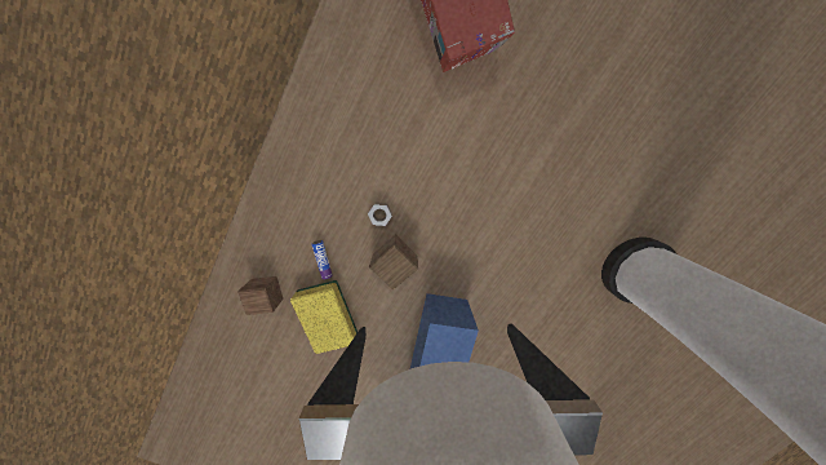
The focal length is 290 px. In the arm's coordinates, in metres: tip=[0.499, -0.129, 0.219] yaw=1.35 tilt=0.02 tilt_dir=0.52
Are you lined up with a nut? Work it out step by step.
Nut: at (380, 220)
Spot straight below the gripper: (420, 216)
Error right in the image ≈ -0.050 m
Error up in the image ≈ -0.002 m
Image right, in the arm's axes = (cos(yaw), sin(yaw)) = (cos(1.35), sin(1.35)) = (0.219, 0.976)
Image up, in the arm's axes = (-sin(yaw), cos(yaw)) = (-0.976, 0.219)
Move = error right · image right + error up · image up = -0.050 · (0.219, 0.976) + (-0.002) · (-0.976, 0.219) = (-0.009, -0.049) m
Goal = tip + move = (0.499, -0.129) + (-0.009, -0.049) = (0.490, -0.178) m
Length of the move = √((-0.009)² + (-0.049)²) = 0.050 m
Lined up (within 0.02 m)? 0.050 ≥ 0.02, so no
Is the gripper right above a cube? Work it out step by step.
Cube: at (261, 295)
Spot straight below the gripper: (420, 216)
Error right in the image ≈ -0.201 m
Error up in the image ≈ -0.085 m
Image right, in the arm's axes = (cos(yaw), sin(yaw)) = (cos(1.35), sin(1.35)) = (0.219, 0.976)
Image up, in the arm's axes = (-sin(yaw), cos(yaw)) = (-0.976, 0.219)
Move = error right · image right + error up · image up = -0.201 · (0.219, 0.976) + (-0.085) · (-0.976, 0.219) = (0.039, -0.215) m
Goal = tip + move = (0.499, -0.129) + (0.039, -0.215) = (0.538, -0.344) m
Length of the move = √(0.039² + (-0.215)²) = 0.219 m
Lined up (within 0.02 m)? 0.219 ≥ 0.02, so no
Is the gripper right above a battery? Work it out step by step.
Battery: at (322, 260)
Spot straight below the gripper: (420, 216)
Error right in the image ≈ -0.127 m
Error up in the image ≈ -0.050 m
Image right, in the arm's axes = (cos(yaw), sin(yaw)) = (cos(1.35), sin(1.35)) = (0.219, 0.976)
Image up, in the arm's axes = (-sin(yaw), cos(yaw)) = (-0.976, 0.219)
Move = error right · image right + error up · image up = -0.127 · (0.219, 0.976) + (-0.050) · (-0.976, 0.219) = (0.021, -0.135) m
Goal = tip + move = (0.499, -0.129) + (0.021, -0.135) = (0.520, -0.264) m
Length of the move = √(0.021² + (-0.135)²) = 0.137 m
Lined up (within 0.02 m)? 0.137 ≥ 0.02, so no
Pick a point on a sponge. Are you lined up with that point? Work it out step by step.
Sponge: at (324, 317)
Spot straight below the gripper: (420, 216)
Error right in the image ≈ -0.130 m
Error up in the image ≈ -0.127 m
Image right, in the arm's axes = (cos(yaw), sin(yaw)) = (cos(1.35), sin(1.35)) = (0.219, 0.976)
Image up, in the arm's axes = (-sin(yaw), cos(yaw)) = (-0.976, 0.219)
Move = error right · image right + error up · image up = -0.130 · (0.219, 0.976) + (-0.127) · (-0.976, 0.219) = (0.095, -0.155) m
Goal = tip + move = (0.499, -0.129) + (0.095, -0.155) = (0.594, -0.284) m
Length of the move = √(0.095² + (-0.155)²) = 0.182 m
Lined up (within 0.02 m)? 0.182 ≥ 0.02, so no
